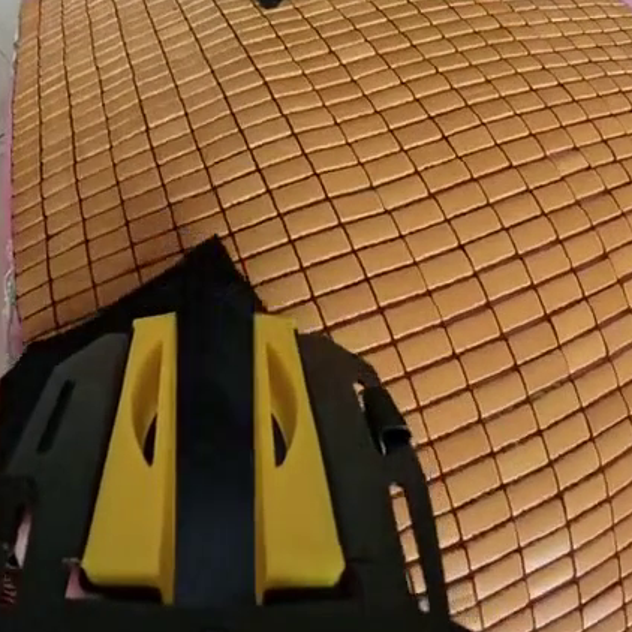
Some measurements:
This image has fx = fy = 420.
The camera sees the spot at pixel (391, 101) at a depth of 29.0 centimeters.
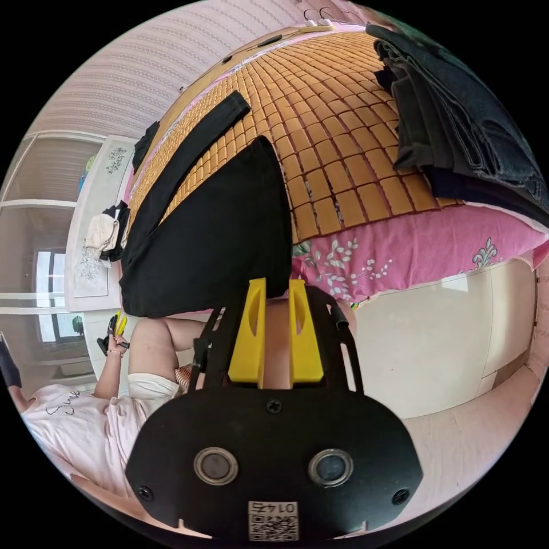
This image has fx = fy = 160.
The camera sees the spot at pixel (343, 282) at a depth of 15.1 centimeters.
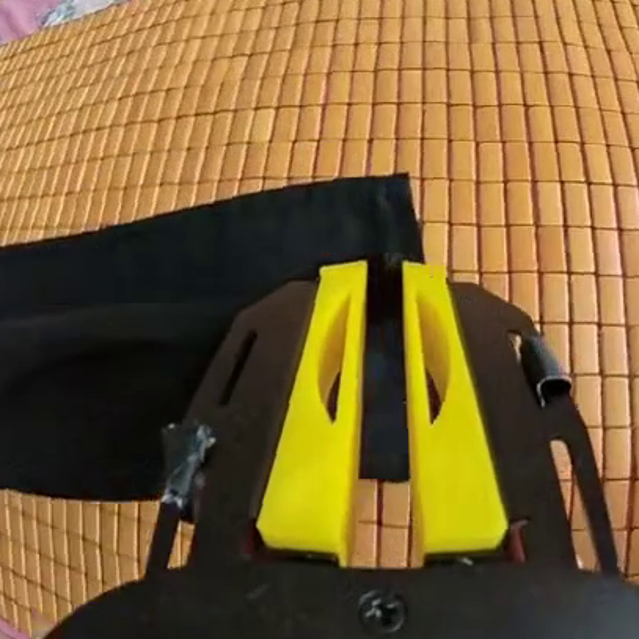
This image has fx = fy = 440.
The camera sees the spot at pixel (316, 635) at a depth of 4.7 centimeters.
